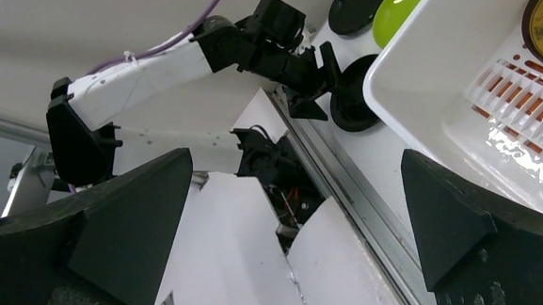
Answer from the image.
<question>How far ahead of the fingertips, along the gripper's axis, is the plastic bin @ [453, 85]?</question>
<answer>About 26.6 cm, forward only.</answer>
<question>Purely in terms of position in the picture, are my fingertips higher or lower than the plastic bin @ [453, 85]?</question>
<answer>In the picture, the fingertips appear lower than the plastic bin @ [453, 85].</answer>
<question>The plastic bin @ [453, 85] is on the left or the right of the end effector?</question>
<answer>right</answer>
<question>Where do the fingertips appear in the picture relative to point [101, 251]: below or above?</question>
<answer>In the picture, the fingertips are above point [101, 251].</answer>
